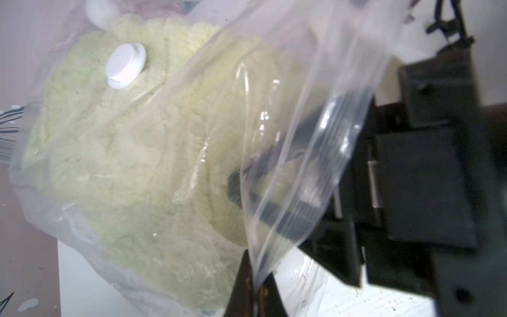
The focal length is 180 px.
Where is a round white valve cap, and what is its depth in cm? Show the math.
Position in the image: (127, 58)
Opposite edges: (108, 84), (141, 44)
Apparent size = √((141 − 108)² + (84 − 44)²) = 52 px
True size ≈ 5.0 cm
Distance from the camera = focal length × true size / apparent size = 180 × 5.0 / 52 = 17.3 cm
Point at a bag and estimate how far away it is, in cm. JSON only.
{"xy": [196, 103], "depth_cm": 15.3}
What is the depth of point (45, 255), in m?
0.421
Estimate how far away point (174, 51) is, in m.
0.167
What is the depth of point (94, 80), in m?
0.198
